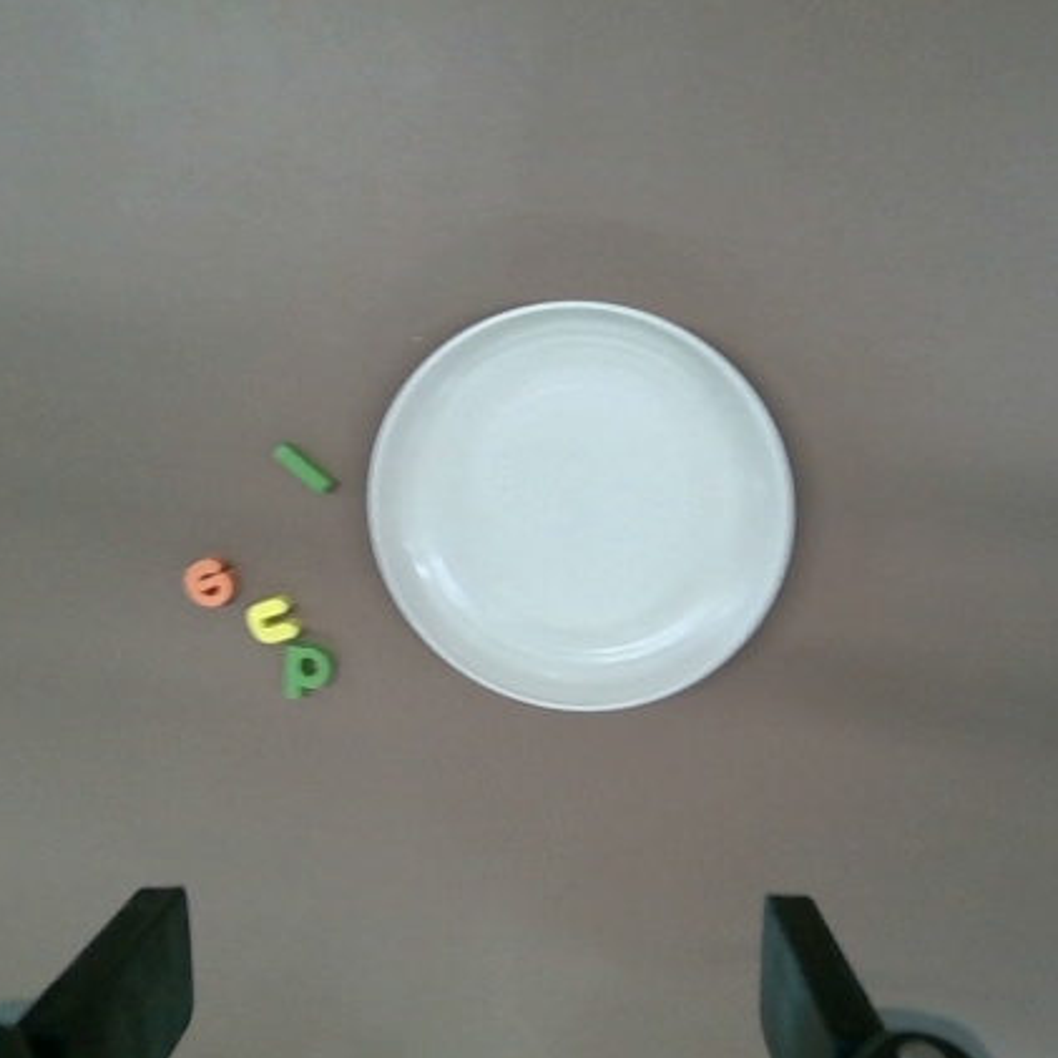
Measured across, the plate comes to 19.9cm.
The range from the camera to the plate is 47.0cm.
